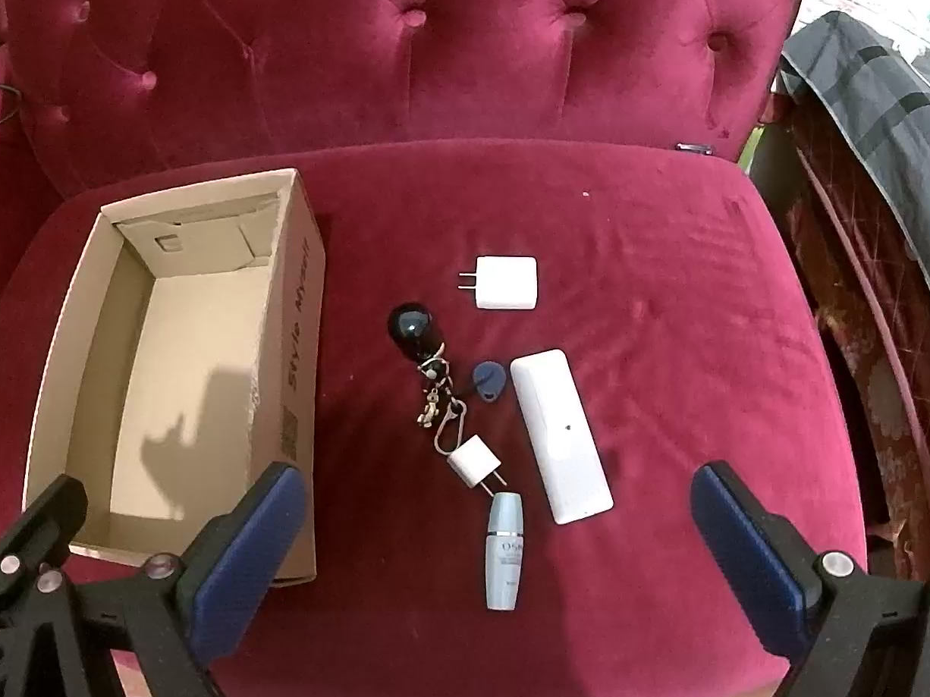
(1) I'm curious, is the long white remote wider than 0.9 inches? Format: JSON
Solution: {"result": true}
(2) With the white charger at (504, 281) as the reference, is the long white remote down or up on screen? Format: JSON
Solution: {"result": "down"}
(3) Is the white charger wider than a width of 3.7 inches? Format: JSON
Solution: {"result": false}
